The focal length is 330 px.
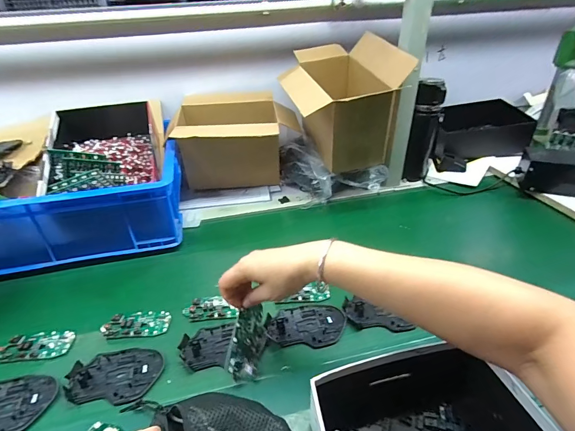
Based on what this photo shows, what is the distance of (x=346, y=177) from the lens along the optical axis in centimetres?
78.7

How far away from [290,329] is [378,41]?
0.58 metres

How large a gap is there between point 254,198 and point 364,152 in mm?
277

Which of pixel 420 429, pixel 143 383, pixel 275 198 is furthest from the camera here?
pixel 275 198

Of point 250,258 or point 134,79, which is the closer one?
point 250,258

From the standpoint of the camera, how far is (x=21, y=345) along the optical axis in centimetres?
46.6

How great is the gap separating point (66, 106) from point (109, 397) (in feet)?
3.17

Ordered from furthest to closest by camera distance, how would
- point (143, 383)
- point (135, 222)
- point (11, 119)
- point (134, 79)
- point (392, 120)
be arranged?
point (134, 79) > point (11, 119) > point (392, 120) > point (135, 222) > point (143, 383)

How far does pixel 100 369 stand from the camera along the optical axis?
0.43m

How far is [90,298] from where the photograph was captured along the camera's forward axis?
0.56 meters

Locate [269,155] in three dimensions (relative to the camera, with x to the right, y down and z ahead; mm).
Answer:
(-44, -142, 794)

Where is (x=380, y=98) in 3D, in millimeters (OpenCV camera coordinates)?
(177, -225, 650)

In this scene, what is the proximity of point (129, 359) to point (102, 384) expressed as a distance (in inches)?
1.60

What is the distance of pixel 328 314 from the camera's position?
0.50 metres

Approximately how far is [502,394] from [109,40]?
1.24 metres

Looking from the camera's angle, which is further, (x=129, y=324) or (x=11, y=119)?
(x=11, y=119)

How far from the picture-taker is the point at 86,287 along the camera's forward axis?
0.58 metres

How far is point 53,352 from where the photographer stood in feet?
1.50

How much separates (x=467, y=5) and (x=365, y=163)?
52.8 cm

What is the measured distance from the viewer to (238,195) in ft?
2.71

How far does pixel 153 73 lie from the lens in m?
1.11

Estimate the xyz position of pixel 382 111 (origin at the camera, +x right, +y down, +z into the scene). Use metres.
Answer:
(0.189, -0.206, 0.674)

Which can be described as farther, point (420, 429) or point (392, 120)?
point (392, 120)
